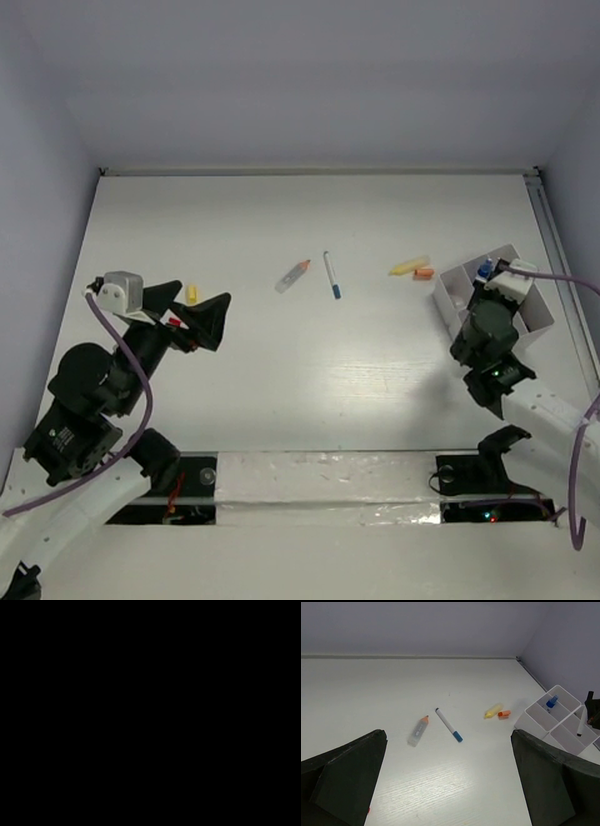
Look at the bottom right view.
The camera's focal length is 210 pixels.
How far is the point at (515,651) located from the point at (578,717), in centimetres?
Approximately 49.2cm.
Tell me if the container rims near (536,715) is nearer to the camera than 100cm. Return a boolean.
True
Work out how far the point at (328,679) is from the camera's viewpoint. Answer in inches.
I'd estimate 22.6in.
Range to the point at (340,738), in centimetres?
That's 47.3cm.
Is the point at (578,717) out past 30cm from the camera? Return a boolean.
True
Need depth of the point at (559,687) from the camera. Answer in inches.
26.3in, roughly.
